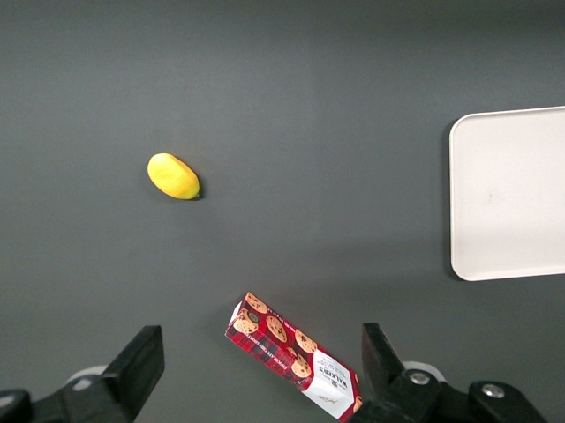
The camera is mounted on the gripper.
Input: how far are the fingertips from the shortbread cookie box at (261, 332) in centimetres?
Output: Roughly 35.0cm.
